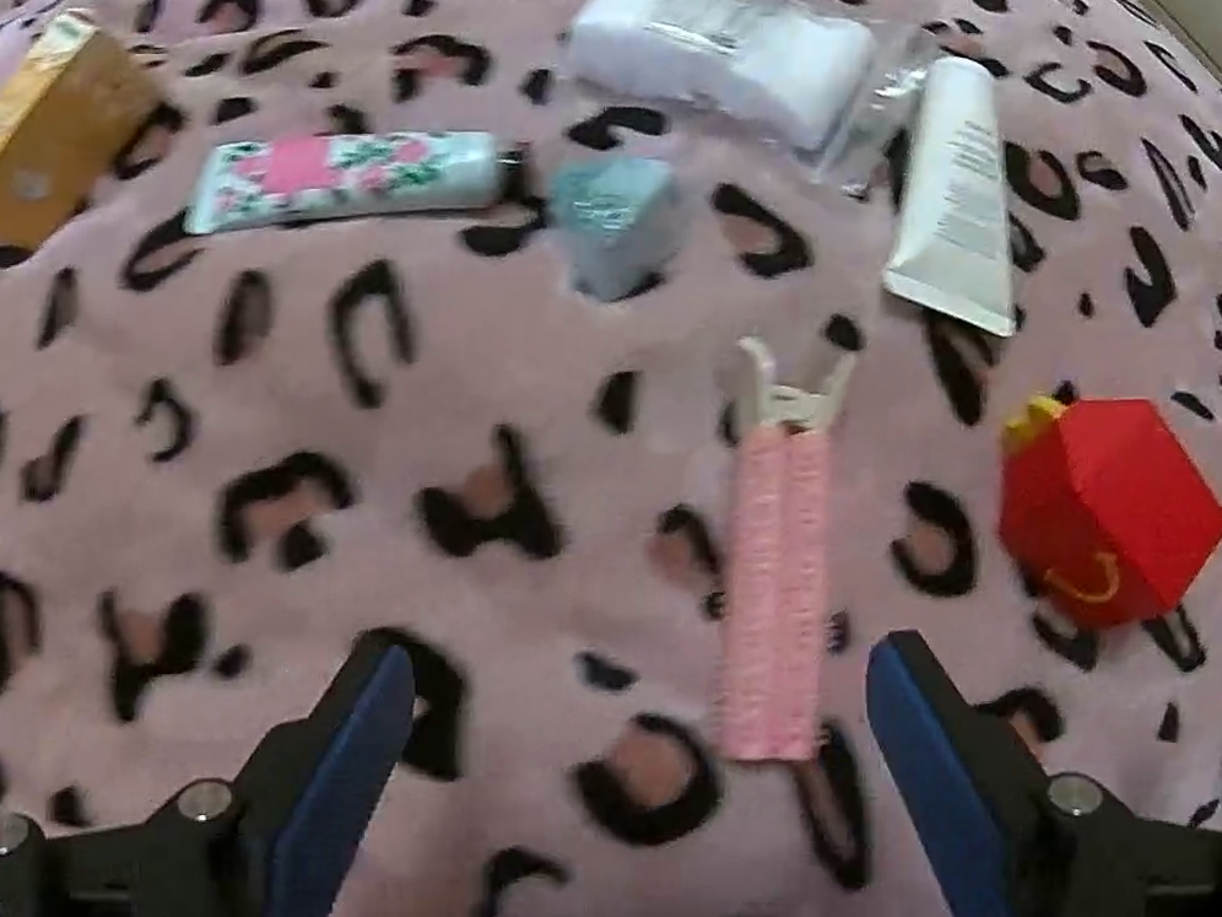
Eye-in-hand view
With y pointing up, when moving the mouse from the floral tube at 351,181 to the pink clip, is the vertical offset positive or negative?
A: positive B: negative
B

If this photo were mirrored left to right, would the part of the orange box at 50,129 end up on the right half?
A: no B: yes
B

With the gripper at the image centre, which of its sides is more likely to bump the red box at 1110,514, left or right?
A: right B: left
A

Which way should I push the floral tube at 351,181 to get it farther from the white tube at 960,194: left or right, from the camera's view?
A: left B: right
A

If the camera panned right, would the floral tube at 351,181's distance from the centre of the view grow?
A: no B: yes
B

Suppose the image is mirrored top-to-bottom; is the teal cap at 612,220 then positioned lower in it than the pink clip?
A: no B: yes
B

